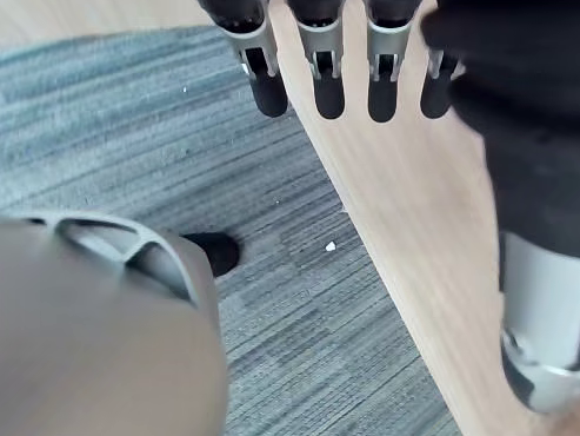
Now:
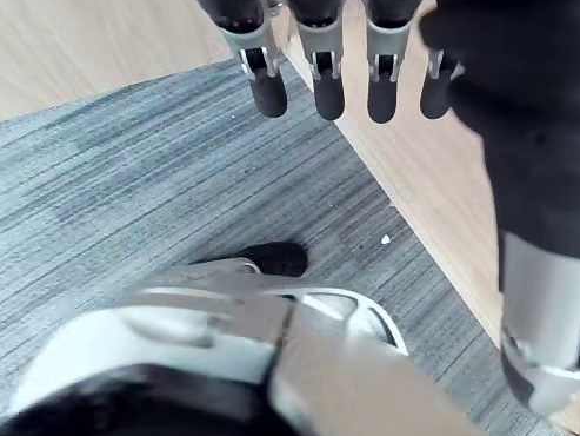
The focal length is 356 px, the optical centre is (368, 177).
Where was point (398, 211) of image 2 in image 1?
[349, 218]
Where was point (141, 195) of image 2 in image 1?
[65, 160]
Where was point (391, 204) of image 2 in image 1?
[343, 210]
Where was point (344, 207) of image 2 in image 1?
[291, 206]
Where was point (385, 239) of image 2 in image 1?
[330, 246]
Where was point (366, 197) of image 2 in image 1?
[317, 198]
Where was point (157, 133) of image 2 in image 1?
[95, 95]
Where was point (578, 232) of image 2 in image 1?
on the gripper
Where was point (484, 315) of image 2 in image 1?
[424, 338]
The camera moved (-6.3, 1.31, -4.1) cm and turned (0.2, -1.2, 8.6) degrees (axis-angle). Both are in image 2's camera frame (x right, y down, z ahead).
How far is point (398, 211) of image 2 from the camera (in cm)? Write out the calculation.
Same point in image 1: (349, 218)
Lens distortion: small
With the camera's turn undone = (349, 218) rotated by (-0.2, 1.2, -8.6) degrees = (363, 221)
Shift in x = 363 - 398 = -35 px
Pixels from centre = 363 - 368 = -5 px
Depth = (focal length * move right - pixels from centre * move ahead) / shift = (356 * (-6.3) - (-5) * (-4.1)) / (-35) = (-2242.8 - 20.5) / (-35) = -2263.3 / (-35) = 64.7 cm
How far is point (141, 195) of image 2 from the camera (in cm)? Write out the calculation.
Same point in image 1: (65, 160)
Lens distortion: small
With the camera's turn undone = (65, 160) rotated by (-0.2, 1.2, -8.6) degrees = (79, 206)
Shift in x = 79 - 141 = -62 px
Pixels from centre = 79 - 368 = -289 px
Depth = (focal length * move right - pixels from centre * move ahead) / shift = (356 * (-6.3) - (-289) * (-4.1)) / (-62) = (-2242.8 - 1184.9) / (-62) = -3427.7 / (-62) = 55.3 cm
